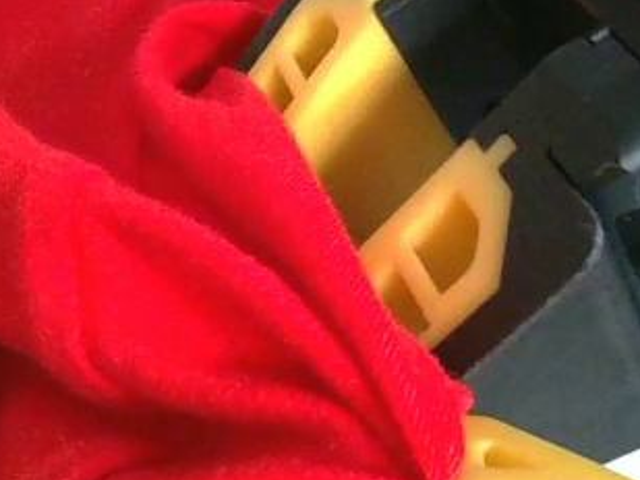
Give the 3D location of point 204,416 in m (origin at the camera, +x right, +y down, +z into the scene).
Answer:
(-0.012, 0.019, 0.091)

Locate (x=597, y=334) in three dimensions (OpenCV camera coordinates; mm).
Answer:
(34, 11, 96)

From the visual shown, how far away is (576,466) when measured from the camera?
0.08 meters

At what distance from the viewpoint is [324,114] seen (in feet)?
0.42

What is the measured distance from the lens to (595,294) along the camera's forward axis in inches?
3.52

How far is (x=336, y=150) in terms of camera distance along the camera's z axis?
5.17 inches

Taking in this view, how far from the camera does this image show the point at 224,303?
9.2 cm

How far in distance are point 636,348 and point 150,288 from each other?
6.2 cm

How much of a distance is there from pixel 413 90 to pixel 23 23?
0.534ft

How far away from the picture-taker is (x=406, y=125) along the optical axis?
0.13 m

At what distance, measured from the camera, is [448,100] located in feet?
0.44

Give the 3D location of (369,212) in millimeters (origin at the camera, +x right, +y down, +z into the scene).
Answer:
(9, -5, 141)

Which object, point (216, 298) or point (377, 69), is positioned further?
point (377, 69)

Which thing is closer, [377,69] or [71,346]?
[71,346]

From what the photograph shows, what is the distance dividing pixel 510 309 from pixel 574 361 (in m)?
0.01

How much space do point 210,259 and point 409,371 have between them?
26mm

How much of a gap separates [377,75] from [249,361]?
2.17 inches

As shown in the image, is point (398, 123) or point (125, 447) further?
point (398, 123)

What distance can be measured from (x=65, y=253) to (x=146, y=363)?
0.059 ft

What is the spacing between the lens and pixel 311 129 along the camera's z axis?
0.13 m

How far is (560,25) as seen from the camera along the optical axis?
11.0 cm
